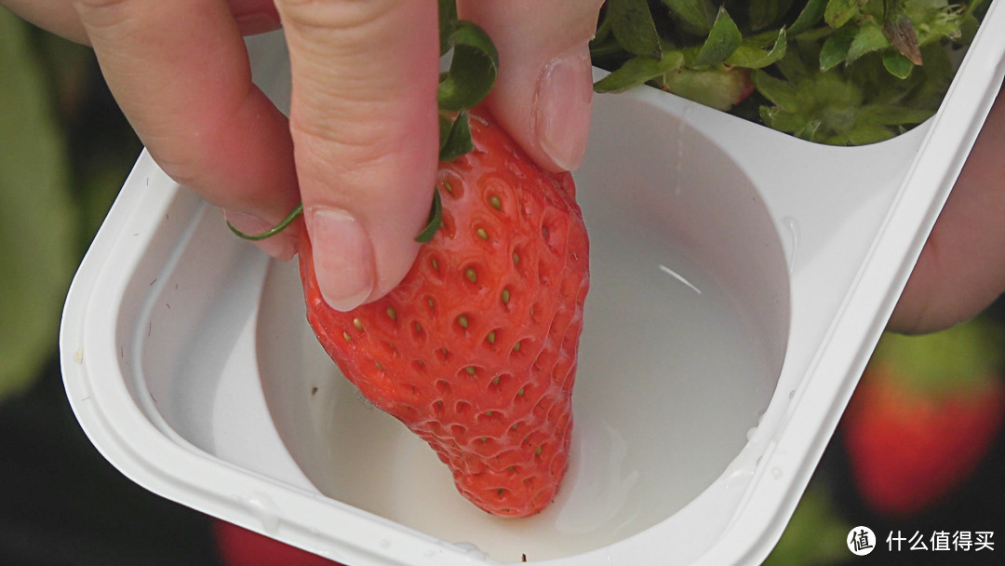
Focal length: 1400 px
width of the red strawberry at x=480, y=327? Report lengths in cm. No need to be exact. 3 cm.
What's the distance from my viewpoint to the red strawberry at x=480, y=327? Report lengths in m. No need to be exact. 0.17 m.
